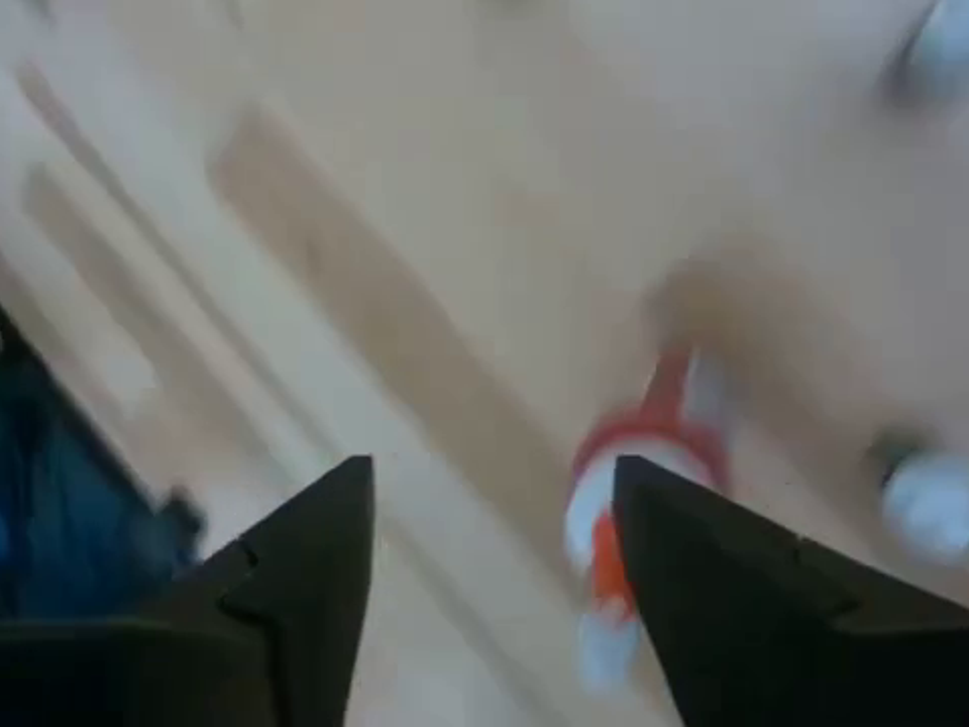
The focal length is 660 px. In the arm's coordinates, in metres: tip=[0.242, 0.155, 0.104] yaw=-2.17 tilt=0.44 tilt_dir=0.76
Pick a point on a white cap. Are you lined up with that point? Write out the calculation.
White cap: at (935, 505)
Going straight down, the gripper lands at: (618, 335)
Error right in the image: about 0.082 m
Error up in the image: about -0.025 m
Image right, in the arm's axes = (cos(yaw), sin(yaw)) = (cos(-2.17), sin(-2.17)) = (-0.564, -0.826)
Image up, in the arm's axes = (-sin(yaw), cos(yaw)) = (0.826, -0.564)
Move = error right * image right + error up * image up = 0.082 * (-0.564, -0.826) + (-0.025) * (0.826, -0.564) = (-0.067, -0.054) m
Goal = tip + move = (0.242, 0.155) + (-0.067, -0.054) = (0.175, 0.101) m
Distance to move = sqrt((-0.067)^2 + (-0.054)^2) = 0.086 m
Lined up (within 0.02 m)? 0.086 >= 0.02, so no
